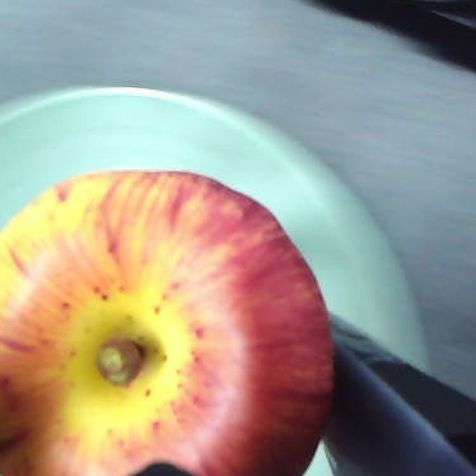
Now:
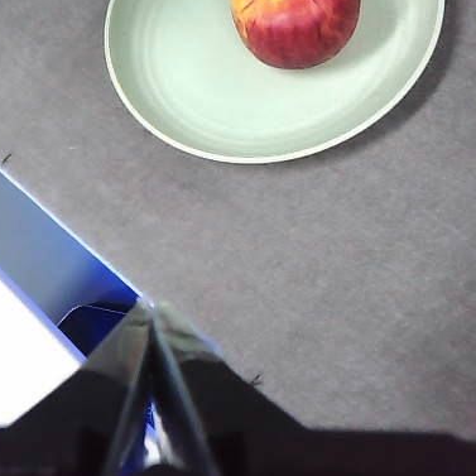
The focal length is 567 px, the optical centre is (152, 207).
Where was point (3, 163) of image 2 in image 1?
out of view
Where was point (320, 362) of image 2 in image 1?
out of view
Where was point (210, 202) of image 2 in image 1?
out of view
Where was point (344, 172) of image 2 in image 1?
out of view
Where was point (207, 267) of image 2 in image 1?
out of view
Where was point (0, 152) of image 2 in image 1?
out of view
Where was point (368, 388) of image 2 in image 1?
out of view
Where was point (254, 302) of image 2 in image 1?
out of view
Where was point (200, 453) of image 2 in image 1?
on the gripper
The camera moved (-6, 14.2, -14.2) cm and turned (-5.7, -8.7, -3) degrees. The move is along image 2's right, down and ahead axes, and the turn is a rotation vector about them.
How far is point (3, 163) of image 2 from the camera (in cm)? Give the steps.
Match in image 1: out of view, so can't triangulate
Depth by eye ≈ 38.8 cm
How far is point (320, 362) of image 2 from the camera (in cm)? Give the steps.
Match in image 1: out of view, so can't triangulate
Depth by eye ≈ 29.6 cm
